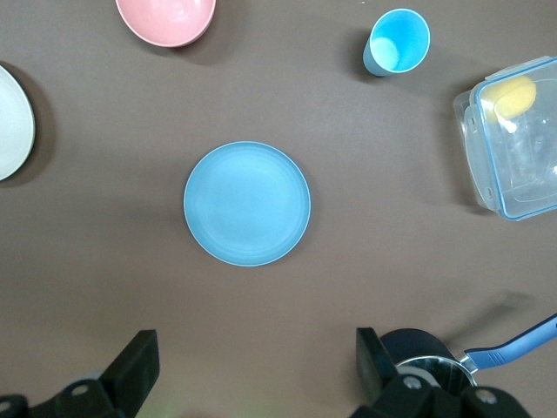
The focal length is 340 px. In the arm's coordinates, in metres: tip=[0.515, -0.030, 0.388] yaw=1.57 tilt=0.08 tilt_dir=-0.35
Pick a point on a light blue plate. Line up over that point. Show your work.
Light blue plate: at (246, 196)
Where the gripper would land: (277, 201)
Offset right in the image ≈ -0.050 m
Offset up in the image ≈ 0.009 m
Image right, in the arm's axes = (cos(yaw), sin(yaw)) = (cos(1.57), sin(1.57)) = (0.001, 1.000)
Image up, in the arm's axes = (-sin(yaw), cos(yaw)) = (-1.000, 0.001)
Move = offset right × image right + offset up × image up = -0.050 × (0.001, 1.000) + 0.009 × (-1.000, 0.001) = (-0.009, -0.050) m
New position = tip + move = (0.515, -0.030) + (-0.009, -0.050) = (0.506, -0.080) m
Distance to move = √((-0.009)² + (-0.050)²) = 0.051 m
Already lined up (within 0.02 m)? 0.051 ≥ 0.02, so no
